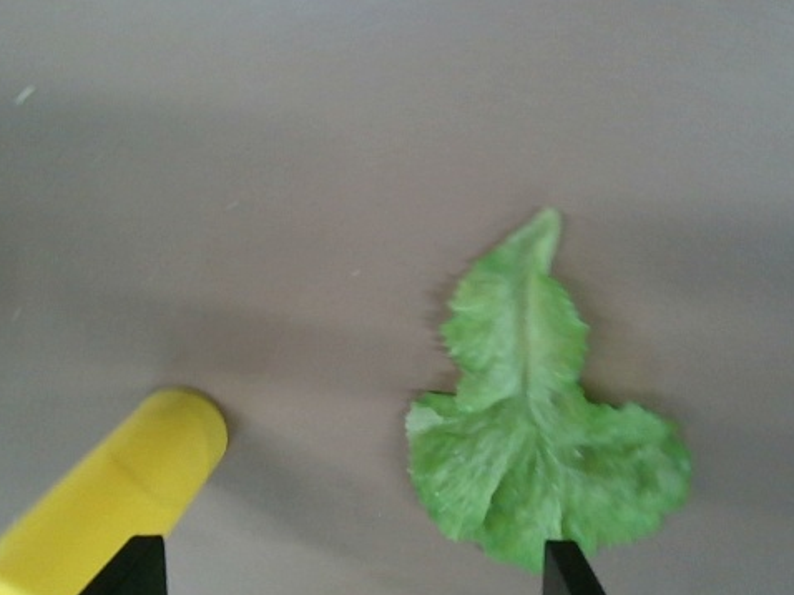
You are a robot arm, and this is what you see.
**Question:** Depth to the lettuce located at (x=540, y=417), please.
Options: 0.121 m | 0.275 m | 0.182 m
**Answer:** 0.275 m

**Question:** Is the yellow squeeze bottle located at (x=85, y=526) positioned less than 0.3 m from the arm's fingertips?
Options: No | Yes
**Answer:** Yes

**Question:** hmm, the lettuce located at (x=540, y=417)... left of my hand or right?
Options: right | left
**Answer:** right

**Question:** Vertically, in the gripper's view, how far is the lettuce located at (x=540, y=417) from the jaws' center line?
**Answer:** 0.005 m up

